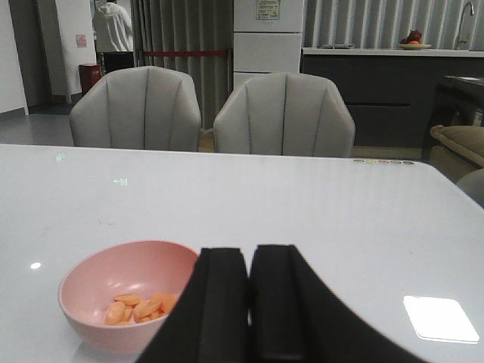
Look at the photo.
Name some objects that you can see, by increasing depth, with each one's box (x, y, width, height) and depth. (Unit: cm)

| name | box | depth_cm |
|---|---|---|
| orange food piece | [105, 302, 20, 23] | 37.0 |
| orange food piece | [133, 299, 17, 23] | 37.7 |
| orange food piece | [123, 306, 10, 15] | 38.3 |
| orange food piece | [160, 294, 18, 20] | 38.9 |
| orange food piece | [113, 293, 28, 13] | 39.4 |
| orange food piece | [150, 292, 15, 11] | 39.6 |
| pink bowl | [58, 240, 140, 114] | 41.4 |
| gray upholstered chair | [214, 73, 141, 84] | 134.4 |
| brown cushion | [430, 125, 54, 42] | 140.1 |
| gray upholstered chair | [70, 66, 131, 85] | 142.8 |

